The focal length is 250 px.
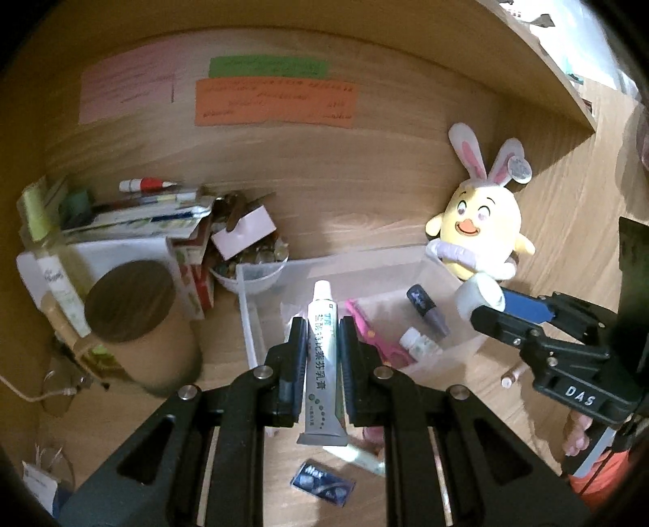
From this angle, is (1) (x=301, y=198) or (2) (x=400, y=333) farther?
(1) (x=301, y=198)

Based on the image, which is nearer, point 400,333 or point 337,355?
point 337,355

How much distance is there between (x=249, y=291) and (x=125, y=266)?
5.72 inches

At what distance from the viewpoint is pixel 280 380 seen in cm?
7.5

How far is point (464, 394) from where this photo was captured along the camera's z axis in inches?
2.41

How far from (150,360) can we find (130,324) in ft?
0.13

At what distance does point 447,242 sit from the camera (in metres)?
0.38

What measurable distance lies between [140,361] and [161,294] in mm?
62

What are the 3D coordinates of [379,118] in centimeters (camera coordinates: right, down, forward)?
(8.0, -20.8, 31.2)

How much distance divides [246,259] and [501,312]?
0.27m

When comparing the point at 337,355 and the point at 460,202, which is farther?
the point at 460,202

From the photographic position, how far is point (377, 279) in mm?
338

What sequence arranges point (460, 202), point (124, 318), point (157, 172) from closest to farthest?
1. point (124, 318)
2. point (157, 172)
3. point (460, 202)

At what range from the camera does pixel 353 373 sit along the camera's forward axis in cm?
7.8

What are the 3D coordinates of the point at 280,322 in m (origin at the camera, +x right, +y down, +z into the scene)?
(-0.054, 0.074, 0.296)

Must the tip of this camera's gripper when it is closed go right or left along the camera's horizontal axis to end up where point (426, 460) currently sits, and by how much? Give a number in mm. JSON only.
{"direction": "right", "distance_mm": 24}

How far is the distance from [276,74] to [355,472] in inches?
17.08

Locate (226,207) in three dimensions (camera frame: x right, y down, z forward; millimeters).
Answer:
(-123, -69, 293)

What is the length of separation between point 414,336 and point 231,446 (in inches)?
10.16

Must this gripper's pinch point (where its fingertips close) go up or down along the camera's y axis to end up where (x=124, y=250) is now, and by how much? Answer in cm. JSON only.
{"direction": "up", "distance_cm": 4.5}

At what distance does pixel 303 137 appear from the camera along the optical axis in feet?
0.99

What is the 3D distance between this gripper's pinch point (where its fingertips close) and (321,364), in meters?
0.03

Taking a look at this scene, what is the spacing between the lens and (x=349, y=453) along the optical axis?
168 mm

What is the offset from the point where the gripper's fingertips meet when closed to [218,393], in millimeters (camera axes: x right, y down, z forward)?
(-35, 9, -61)

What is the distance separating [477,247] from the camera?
0.34 meters

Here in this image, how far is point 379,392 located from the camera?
71 millimetres

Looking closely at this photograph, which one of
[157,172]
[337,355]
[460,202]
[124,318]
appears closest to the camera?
[337,355]
